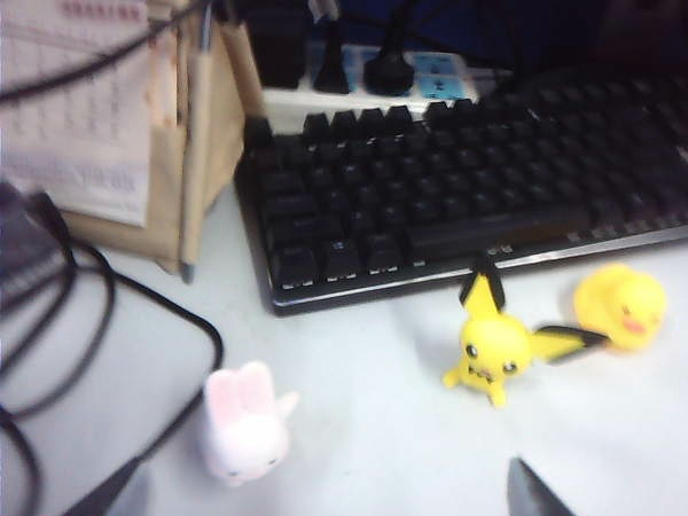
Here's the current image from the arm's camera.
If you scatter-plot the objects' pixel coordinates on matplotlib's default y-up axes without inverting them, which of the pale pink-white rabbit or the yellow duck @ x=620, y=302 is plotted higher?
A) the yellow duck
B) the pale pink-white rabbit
B
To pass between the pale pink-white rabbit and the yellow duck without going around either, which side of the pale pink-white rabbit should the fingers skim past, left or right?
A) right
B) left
A
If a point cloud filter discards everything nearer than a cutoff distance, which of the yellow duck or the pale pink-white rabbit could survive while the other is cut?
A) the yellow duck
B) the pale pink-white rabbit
A
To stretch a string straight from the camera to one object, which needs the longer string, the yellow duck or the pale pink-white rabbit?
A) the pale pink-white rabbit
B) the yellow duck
B
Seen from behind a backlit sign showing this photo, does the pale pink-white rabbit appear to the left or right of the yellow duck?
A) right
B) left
A
